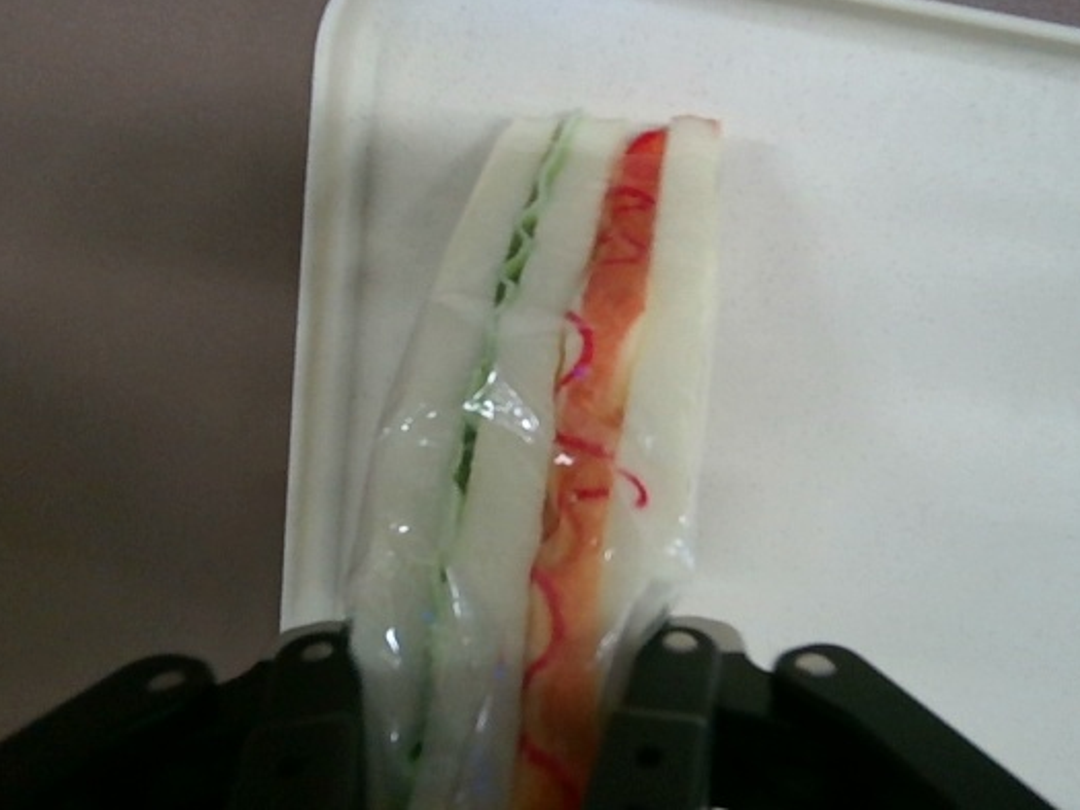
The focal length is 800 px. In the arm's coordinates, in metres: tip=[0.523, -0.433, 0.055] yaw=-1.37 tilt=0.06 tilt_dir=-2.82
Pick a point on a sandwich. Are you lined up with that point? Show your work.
Sandwich: pixel (552, 440)
Where the gripper would land: (571, 476)
Error right in the picture ≈ 0.002 m
Error up in the picture ≈ 0.045 m
Picture right, in the arm's axes = (cos(yaw), sin(yaw)) = (cos(-1.37), sin(-1.37)) = (0.199, -0.980)
Picture up, in the arm's axes = (-sin(yaw), cos(yaw)) = (0.980, 0.199)
Move = error right × picture right + error up × picture up = 0.002 × (0.199, -0.980) + 0.045 × (0.980, 0.199) = (0.044, 0.007) m
Goal = tip + move = (0.523, -0.433) + (0.044, 0.007) = (0.567, -0.426) m
Distance to move = √(0.044² + 0.007²) = 0.045 m
Lined up (within 0.02 m)? 0.045 ≥ 0.02, so no
